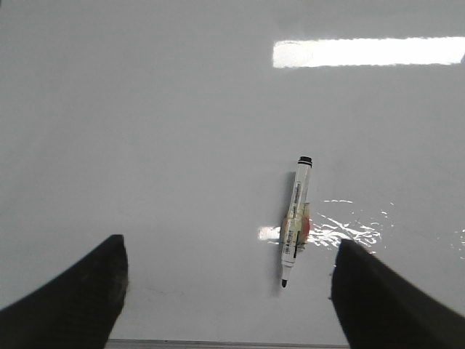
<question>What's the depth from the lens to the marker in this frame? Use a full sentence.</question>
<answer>Along the camera's viewing axis, the marker is 15.0 inches out.</answer>
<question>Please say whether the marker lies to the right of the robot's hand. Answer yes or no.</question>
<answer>yes</answer>
